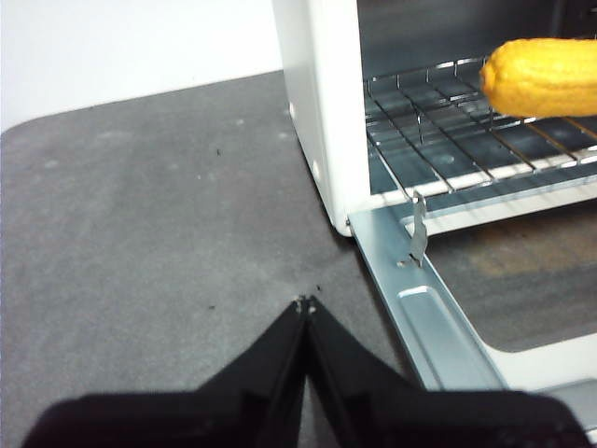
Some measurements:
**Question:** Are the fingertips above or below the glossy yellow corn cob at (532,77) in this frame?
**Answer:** Below.

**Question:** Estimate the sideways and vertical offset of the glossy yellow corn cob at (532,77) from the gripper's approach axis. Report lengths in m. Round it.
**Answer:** Right 0.13 meters; up 0.07 meters.

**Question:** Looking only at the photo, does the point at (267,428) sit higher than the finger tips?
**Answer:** No.

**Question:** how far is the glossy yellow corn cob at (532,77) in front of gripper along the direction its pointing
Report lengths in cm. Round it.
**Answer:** 15 centimeters.

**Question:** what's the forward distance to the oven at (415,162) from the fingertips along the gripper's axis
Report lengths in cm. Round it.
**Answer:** 27 centimeters.

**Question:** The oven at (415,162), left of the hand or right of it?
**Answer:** Right.

